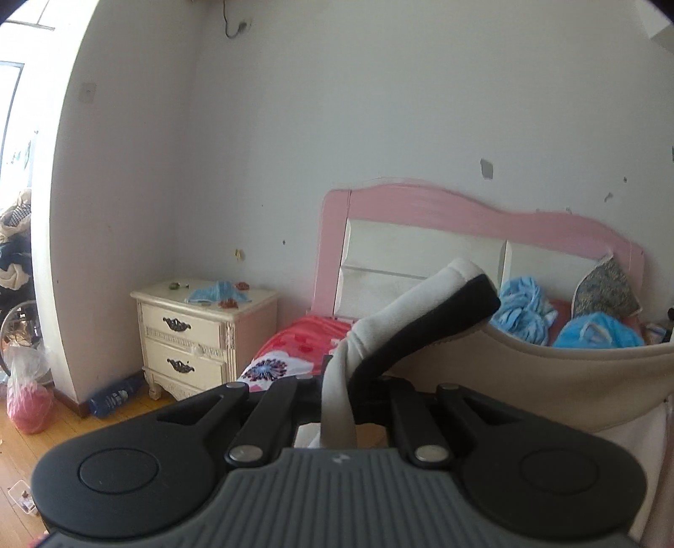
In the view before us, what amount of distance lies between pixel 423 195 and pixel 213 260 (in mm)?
1038

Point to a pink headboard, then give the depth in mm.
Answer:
[421, 206], 1139 mm

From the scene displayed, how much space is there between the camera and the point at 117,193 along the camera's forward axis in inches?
43.53

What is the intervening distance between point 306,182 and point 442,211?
58.2 centimetres

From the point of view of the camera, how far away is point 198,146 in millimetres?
1390

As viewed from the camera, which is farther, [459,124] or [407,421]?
[459,124]

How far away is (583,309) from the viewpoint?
0.87m

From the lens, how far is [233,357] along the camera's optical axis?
1.10 meters

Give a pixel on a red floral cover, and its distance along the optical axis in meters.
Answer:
(295, 341), 1.032 meters

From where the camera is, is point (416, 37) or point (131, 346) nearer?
point (416, 37)

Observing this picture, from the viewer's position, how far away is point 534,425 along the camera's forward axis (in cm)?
6.2

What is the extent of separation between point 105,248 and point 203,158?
657 mm

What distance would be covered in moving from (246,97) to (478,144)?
1.09 meters

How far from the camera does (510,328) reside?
2.910 ft

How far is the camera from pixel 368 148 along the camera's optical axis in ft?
3.94

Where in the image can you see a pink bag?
(25, 400)

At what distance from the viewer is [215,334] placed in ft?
3.55

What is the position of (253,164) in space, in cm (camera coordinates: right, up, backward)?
(-39.8, 57.3, -134.9)

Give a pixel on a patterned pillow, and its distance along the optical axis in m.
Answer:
(607,291), 0.857 m

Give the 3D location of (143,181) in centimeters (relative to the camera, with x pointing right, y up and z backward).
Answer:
(-93.0, 50.9, -123.3)

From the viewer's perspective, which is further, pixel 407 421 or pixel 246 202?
pixel 246 202

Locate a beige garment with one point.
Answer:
[548, 379]

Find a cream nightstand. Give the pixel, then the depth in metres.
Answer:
(198, 333), 1.102 metres
